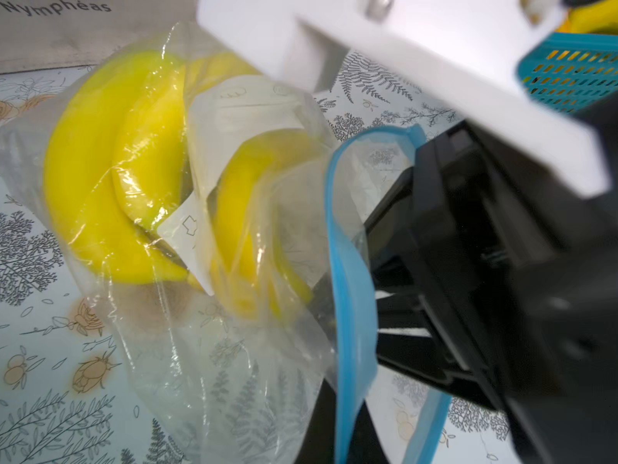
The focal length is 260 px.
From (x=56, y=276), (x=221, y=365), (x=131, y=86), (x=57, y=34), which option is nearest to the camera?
(x=131, y=86)

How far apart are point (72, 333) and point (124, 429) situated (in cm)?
7.2

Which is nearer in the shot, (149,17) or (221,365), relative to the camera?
(221,365)

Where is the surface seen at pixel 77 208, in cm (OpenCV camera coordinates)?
(-11.6, -1.1, 14.4)

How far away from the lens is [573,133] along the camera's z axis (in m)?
0.045

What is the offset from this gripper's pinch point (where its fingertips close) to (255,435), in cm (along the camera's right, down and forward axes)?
(-4.3, 7.2, 7.6)

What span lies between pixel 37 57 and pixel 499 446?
51.1 centimetres

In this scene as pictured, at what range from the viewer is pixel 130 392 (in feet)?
0.599

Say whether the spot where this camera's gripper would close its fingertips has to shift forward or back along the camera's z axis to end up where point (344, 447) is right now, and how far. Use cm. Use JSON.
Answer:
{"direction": "back", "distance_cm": 3.5}

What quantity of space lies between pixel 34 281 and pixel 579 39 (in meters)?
0.441

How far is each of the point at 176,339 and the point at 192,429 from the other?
54 mm

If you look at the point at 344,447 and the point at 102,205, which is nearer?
the point at 344,447

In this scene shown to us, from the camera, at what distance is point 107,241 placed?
139mm

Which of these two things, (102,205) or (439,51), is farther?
(102,205)

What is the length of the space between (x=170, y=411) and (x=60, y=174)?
145 mm

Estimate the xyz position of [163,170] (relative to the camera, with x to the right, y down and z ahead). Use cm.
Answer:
(-7.9, -3.2, 15.3)

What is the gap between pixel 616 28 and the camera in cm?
25.3

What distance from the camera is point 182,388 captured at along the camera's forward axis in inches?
7.23

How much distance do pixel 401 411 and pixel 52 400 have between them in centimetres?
22.4

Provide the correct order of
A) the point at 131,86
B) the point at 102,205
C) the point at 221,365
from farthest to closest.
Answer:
the point at 221,365
the point at 131,86
the point at 102,205

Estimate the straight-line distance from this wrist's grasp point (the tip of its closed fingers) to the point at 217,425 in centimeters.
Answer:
12.4

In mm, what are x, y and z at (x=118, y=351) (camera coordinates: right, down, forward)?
(-128, 76, 192)

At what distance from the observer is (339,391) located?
68 mm

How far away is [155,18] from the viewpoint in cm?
27.8

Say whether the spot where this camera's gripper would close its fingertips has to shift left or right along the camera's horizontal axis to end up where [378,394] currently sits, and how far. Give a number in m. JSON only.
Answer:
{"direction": "right", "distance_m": 0.039}

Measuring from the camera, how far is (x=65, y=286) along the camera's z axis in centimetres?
20.9

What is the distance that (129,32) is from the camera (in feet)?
0.935
